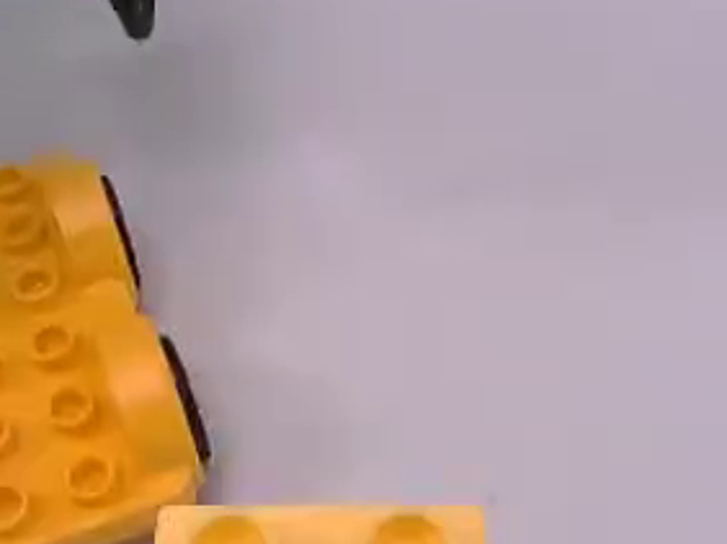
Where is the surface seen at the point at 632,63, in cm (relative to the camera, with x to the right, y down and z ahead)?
(7.5, -5.7, 28.9)

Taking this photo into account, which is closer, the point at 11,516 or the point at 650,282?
the point at 11,516

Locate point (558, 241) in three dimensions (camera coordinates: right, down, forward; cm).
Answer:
(4.7, -0.7, 24.7)

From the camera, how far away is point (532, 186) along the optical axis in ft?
0.846

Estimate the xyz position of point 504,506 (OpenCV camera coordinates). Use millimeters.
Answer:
(28, 47, 201)

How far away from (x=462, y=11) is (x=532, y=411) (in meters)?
0.137

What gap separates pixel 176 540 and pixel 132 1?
138mm

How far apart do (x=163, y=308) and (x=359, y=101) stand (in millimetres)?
84

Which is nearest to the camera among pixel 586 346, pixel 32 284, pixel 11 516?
pixel 11 516

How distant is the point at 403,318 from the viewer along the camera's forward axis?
0.759ft

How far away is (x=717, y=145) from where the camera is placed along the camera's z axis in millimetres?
268

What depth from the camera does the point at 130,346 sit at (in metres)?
0.184

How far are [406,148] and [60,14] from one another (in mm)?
116

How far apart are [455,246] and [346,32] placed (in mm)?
86

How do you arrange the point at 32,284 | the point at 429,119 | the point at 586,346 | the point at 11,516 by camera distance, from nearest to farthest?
the point at 11,516
the point at 32,284
the point at 586,346
the point at 429,119

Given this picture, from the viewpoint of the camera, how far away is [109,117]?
27.4 cm

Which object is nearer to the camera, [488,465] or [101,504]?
[101,504]

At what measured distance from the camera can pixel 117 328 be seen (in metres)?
0.188

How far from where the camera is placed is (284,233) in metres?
0.248

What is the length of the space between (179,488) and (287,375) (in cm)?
4.7

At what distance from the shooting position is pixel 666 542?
196mm

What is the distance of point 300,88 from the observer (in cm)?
28.2
